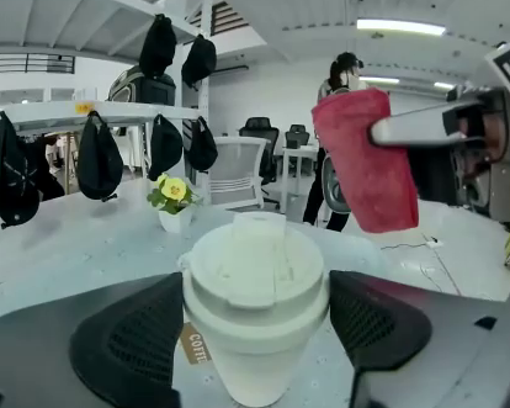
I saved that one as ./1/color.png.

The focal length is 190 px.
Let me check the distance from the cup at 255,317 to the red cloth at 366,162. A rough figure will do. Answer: My estimate is 154 millimetres.
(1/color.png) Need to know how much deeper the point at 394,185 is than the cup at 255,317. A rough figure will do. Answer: About 74 millimetres.
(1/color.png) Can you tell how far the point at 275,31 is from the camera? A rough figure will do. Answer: About 2457 millimetres.
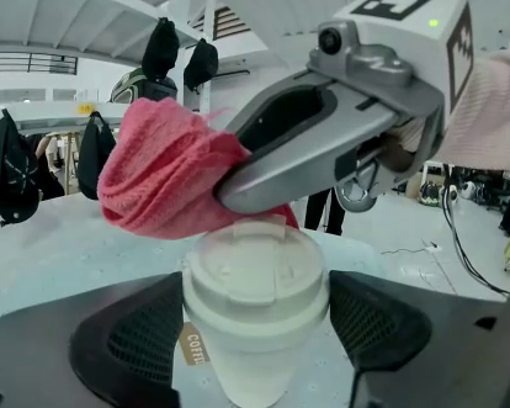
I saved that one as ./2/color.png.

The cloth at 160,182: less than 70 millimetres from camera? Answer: no
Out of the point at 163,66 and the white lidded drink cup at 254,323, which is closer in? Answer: The white lidded drink cup at 254,323.
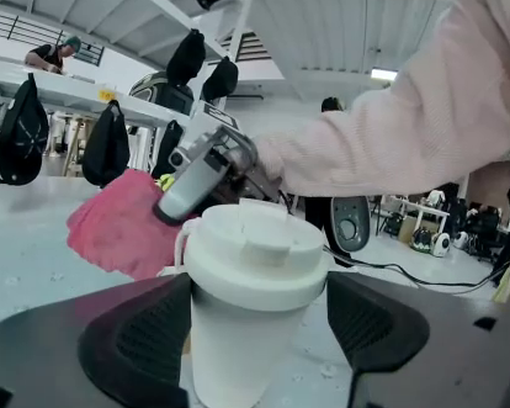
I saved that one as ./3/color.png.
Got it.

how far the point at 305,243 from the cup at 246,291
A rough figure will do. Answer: Straight line: 43 millimetres.
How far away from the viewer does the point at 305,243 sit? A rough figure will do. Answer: Looks like 105 millimetres.
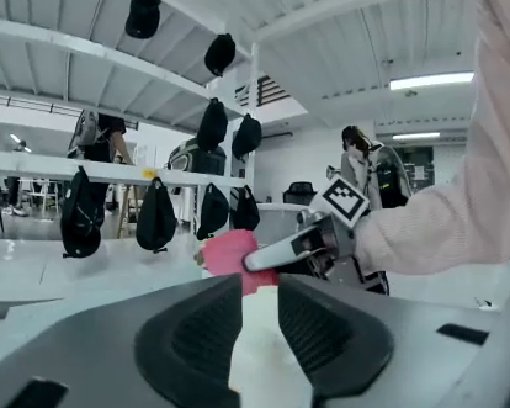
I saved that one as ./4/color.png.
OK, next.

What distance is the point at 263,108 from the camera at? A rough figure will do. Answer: 4228 millimetres.
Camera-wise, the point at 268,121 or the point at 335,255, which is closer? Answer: Pretty sure it's the point at 335,255.
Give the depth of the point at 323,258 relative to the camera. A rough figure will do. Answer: Around 248 millimetres.
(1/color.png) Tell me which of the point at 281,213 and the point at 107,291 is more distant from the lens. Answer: The point at 281,213 is deeper.
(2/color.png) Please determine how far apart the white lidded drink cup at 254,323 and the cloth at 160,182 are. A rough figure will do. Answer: My estimate is 76 millimetres.
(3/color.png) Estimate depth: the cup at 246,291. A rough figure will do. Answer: I'd say 85 millimetres.
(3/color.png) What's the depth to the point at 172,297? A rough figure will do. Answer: The point at 172,297 sits about 71 millimetres away.
